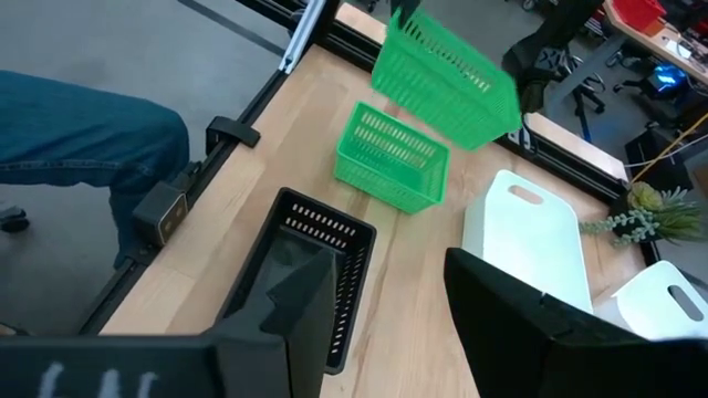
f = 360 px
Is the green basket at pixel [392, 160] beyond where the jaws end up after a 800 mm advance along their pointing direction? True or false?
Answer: False
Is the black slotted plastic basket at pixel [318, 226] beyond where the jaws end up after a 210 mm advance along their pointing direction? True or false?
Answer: True
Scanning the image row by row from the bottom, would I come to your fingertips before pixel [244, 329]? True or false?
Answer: False
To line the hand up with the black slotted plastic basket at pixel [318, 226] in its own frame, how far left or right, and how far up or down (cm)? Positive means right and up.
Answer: -5.2, -11.0
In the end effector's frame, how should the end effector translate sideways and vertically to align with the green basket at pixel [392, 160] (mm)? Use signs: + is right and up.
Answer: 43, -76
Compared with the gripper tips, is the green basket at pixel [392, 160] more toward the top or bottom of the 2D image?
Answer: Top
